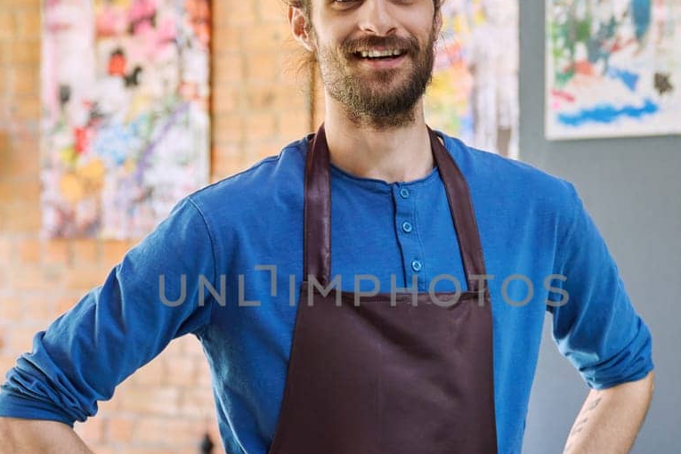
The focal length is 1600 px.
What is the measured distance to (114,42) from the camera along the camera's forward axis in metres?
6.19

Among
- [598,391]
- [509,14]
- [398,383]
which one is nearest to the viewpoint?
[398,383]

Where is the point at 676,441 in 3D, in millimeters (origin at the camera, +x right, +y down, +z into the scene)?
(735, 467, 3464)

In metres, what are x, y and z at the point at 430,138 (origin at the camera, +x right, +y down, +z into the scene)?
(0.09, -0.09, 1.66)

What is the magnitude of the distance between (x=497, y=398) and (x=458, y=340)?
105 mm

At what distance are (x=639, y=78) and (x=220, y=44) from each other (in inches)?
108

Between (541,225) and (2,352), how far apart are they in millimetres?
5007

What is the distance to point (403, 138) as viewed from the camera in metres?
1.62

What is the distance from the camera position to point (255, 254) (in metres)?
1.58

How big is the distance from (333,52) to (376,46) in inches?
1.9

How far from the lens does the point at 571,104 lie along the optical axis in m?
3.59

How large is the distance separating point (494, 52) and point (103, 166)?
5.39 feet

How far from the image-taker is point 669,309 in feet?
11.5

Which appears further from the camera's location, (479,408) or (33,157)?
(33,157)

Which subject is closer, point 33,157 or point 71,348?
point 71,348

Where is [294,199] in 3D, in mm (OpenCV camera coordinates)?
(-46, -27, 1602)

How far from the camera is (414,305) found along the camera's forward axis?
1540mm

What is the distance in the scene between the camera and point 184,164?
6025 mm

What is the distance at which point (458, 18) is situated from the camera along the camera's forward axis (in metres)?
5.51

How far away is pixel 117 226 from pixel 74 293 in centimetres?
34

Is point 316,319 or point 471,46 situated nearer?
point 316,319

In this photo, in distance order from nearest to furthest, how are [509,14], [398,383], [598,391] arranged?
[398,383] < [598,391] < [509,14]

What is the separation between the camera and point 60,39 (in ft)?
20.7
